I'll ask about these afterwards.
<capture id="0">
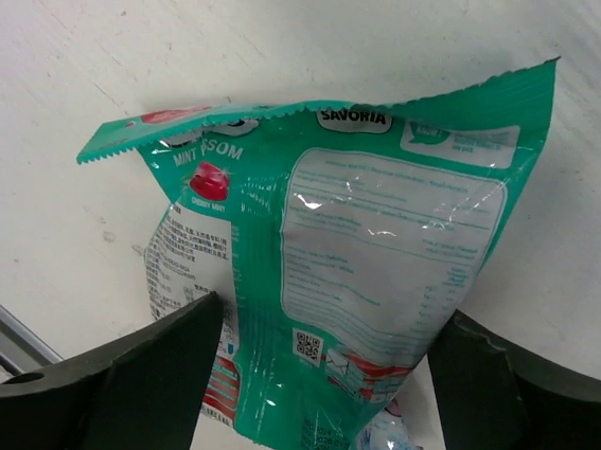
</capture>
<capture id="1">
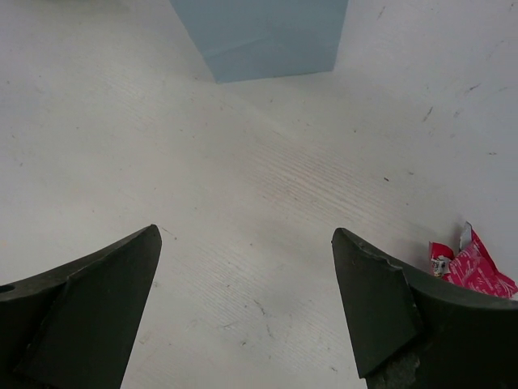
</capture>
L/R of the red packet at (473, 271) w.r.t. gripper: Right
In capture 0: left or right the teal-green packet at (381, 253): Right
